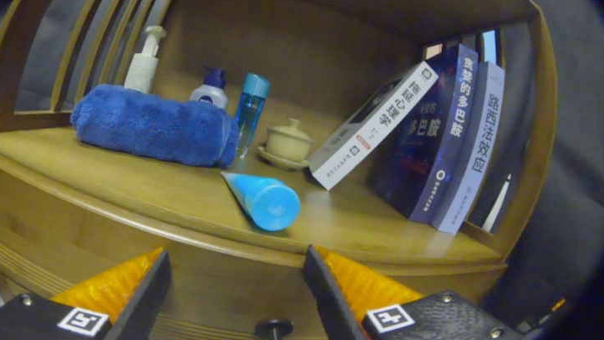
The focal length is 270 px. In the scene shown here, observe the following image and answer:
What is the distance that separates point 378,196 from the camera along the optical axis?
1.391ft

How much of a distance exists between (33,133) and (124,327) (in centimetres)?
22.7

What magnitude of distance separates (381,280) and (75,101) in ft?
1.18

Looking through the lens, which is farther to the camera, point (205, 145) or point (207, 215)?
point (205, 145)

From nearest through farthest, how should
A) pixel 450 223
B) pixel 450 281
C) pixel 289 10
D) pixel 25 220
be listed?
1. pixel 25 220
2. pixel 450 281
3. pixel 450 223
4. pixel 289 10

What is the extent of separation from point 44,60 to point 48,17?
0.395 feet

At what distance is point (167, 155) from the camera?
0.23 meters

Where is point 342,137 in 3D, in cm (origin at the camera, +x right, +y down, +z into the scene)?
(6.1, -5.4, 40.0)

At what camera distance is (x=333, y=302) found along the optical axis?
10.4 cm

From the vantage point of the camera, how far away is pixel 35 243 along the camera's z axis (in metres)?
0.11

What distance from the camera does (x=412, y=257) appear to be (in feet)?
0.64

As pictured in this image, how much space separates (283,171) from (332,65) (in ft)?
0.85

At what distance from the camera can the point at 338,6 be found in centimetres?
43.6

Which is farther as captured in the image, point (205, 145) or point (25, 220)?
point (205, 145)

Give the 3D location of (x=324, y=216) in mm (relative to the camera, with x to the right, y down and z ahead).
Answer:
(21, 48, 239)

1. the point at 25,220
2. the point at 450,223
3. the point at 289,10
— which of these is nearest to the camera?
the point at 25,220

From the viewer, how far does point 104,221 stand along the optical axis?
0.12 meters

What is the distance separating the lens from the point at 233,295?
0.14 meters

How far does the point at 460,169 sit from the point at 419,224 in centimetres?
9.1

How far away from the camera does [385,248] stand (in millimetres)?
199

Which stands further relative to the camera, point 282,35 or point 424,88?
point 282,35

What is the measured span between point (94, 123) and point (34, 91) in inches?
14.96

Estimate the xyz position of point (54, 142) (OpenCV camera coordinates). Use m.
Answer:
(-0.206, -0.023, 0.158)
